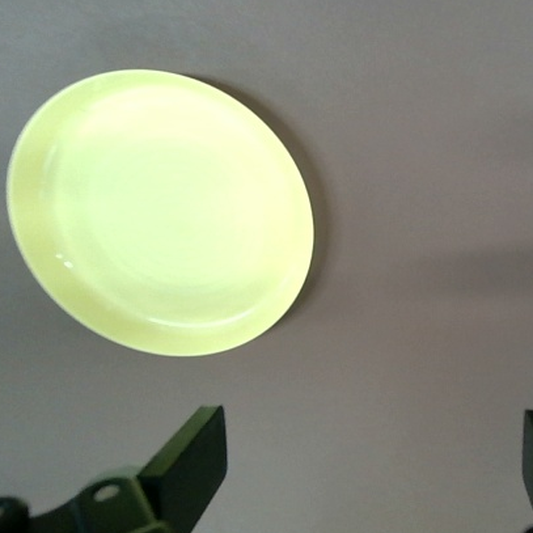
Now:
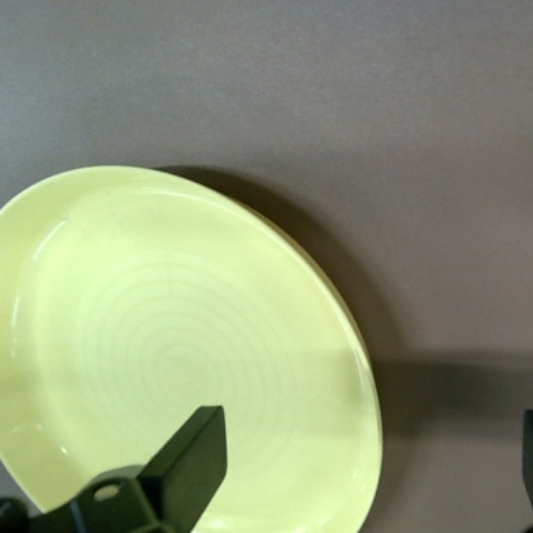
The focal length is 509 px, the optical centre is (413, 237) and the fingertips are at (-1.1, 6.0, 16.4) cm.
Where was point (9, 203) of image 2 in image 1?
[59, 94]
